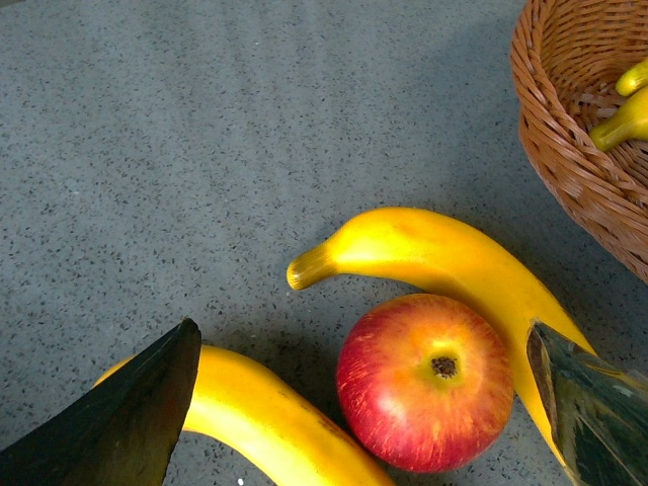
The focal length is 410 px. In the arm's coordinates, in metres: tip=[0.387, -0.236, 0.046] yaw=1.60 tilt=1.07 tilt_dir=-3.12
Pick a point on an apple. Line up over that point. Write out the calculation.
Apple: pixel (423, 377)
Where the gripper would land: (335, 399)
Error right in the image ≈ 0.031 m
Error up in the image ≈ 0.004 m
Image right, in the arm's axes = (cos(yaw), sin(yaw)) = (cos(1.60), sin(1.60)) = (-0.029, 1.000)
Image up, in the arm's axes = (-sin(yaw), cos(yaw)) = (-1.000, -0.029)
Move = error right × image right + error up × image up = 0.031 × (-0.029, 1.000) + 0.004 × (-1.000, -0.029) = (-0.005, 0.031) m
Target = tip + move = (0.387, -0.236) + (-0.005, 0.031) = (0.382, -0.205) m
Length of the move = √((-0.005)² + 0.031²) = 0.031 m
Lined up already (within 0.02 m)? 0.031 ≥ 0.02, so no
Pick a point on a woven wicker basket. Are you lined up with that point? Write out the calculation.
Woven wicker basket: pixel (572, 48)
Where the gripper would land: (335, 399)
Error right in the image ≈ 0.169 m
Error up in the image ≈ 0.239 m
Image right, in the arm's axes = (cos(yaw), sin(yaw)) = (cos(1.60), sin(1.60)) = (-0.029, 1.000)
Image up, in the arm's axes = (-sin(yaw), cos(yaw)) = (-1.000, -0.029)
Move = error right × image right + error up × image up = 0.169 × (-0.029, 1.000) + 0.239 × (-1.000, -0.029) = (-0.244, 0.162) m
Target = tip + move = (0.387, -0.236) + (-0.244, 0.162) = (0.143, -0.074) m
Length of the move = √((-0.244)² + 0.162²) = 0.293 m
Lined up (within 0.02 m)? 0.293 ≥ 0.02, so no
